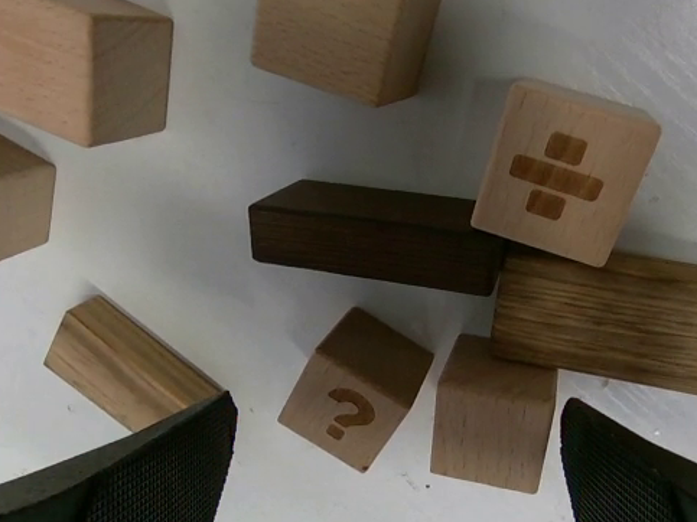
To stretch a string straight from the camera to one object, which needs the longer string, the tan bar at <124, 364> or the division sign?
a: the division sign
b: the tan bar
b: the tan bar
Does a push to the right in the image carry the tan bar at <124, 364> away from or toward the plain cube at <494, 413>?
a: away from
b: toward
b: toward
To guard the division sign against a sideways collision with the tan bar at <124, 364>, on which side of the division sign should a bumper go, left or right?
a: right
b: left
b: left
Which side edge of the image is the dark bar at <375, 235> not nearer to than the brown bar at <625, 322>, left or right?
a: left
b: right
b: right
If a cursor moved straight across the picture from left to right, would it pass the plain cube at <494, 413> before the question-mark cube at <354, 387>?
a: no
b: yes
a: no
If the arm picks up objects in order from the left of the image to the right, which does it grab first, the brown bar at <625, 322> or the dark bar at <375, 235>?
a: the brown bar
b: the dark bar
b: the dark bar
